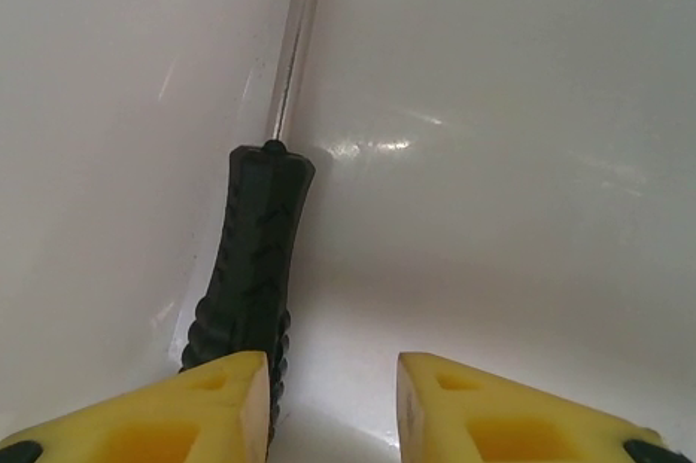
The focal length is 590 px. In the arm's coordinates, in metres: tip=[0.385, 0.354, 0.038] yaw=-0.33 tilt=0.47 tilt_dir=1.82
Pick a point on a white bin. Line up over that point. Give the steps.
White bin: at (553, 131)
Going straight down, the gripper lands at: (365, 330)
Error right in the picture ≈ 0.035 m
Error up in the picture ≈ 0.040 m
Picture right, in the arm's axes = (cos(yaw), sin(yaw)) = (cos(-0.33), sin(-0.33)) = (0.946, -0.324)
Picture up, in the arm's axes = (-sin(yaw), cos(yaw)) = (0.324, 0.946)
Move = error right * picture right + error up * picture up = 0.035 * (0.946, -0.324) + 0.040 * (0.324, 0.946) = (0.046, 0.026) m
Goal = tip + move = (0.385, 0.354) + (0.046, 0.026) = (0.431, 0.380) m
Length of the move = sqrt(0.046^2 + 0.026^2) = 0.053 m
Already lined up (within 0.02 m)? 0.053 >= 0.02, so no
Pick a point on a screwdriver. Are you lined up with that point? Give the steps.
Screwdriver: at (242, 310)
Going straight down, the gripper lands at: (365, 330)
Error right in the picture ≈ -0.019 m
Error up in the picture ≈ 0.007 m
Picture right, in the arm's axes = (cos(yaw), sin(yaw)) = (cos(-0.33), sin(-0.33)) = (0.946, -0.324)
Picture up, in the arm's axes = (-sin(yaw), cos(yaw)) = (0.324, 0.946)
Move = error right * picture right + error up * picture up = -0.019 * (0.946, -0.324) + 0.007 * (0.324, 0.946) = (-0.016, 0.013) m
Goal = tip + move = (0.385, 0.354) + (-0.016, 0.013) = (0.369, 0.367) m
Length of the move = sqrt((-0.016)^2 + 0.013^2) = 0.021 m
Lined up (within 0.02 m)? 0.021 >= 0.02, so no
